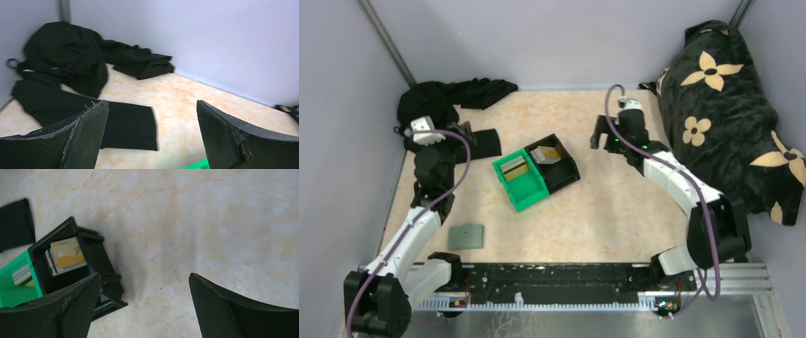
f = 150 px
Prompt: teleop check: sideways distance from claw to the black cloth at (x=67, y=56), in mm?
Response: That's 230 millimetres to the left.

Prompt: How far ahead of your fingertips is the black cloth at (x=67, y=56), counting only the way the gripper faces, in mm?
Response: About 239 millimetres.

